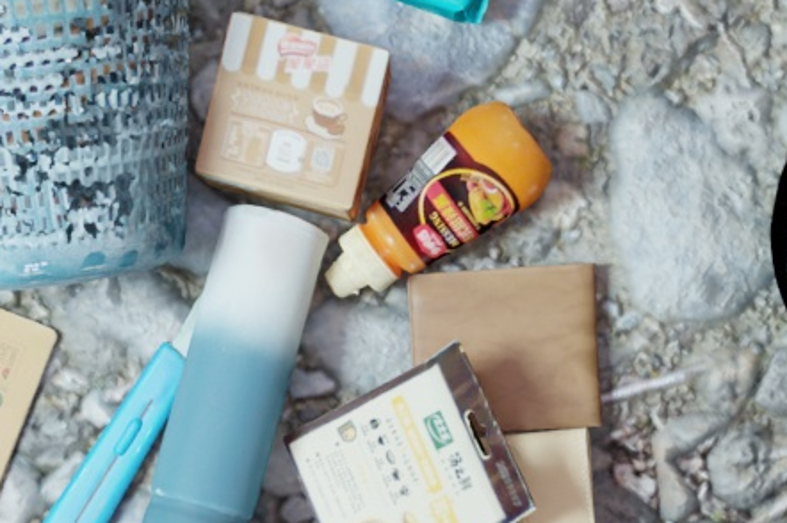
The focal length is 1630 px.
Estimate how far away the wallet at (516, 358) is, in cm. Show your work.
Edge pixels: (411, 348), (597, 348)
Real size ~ 11.3 cm
Apparent size = 597 - 411 = 186 px
Distance from the camera = focal length * real size / apparent size = 1630 * 11.3 / 186 = 99.0 cm
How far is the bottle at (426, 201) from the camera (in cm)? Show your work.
Edge pixels: (323, 275), (533, 135)
Real size ~ 15.0 cm
Apparent size = sqrt((533 - 323)**2 + (275 - 135)**2) = 252 px
Distance from the camera = focal length * real size / apparent size = 1630 * 15.0 / 252 = 97.0 cm
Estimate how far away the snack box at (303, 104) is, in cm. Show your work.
Edge pixels: (313, 30), (268, 203)
Real size ~ 10.5 cm
Apparent size = sqrt((313 - 268)**2 + (203 - 30)**2) = 179 px
Distance from the camera = focal length * real size / apparent size = 1630 * 10.5 / 179 = 95.6 cm
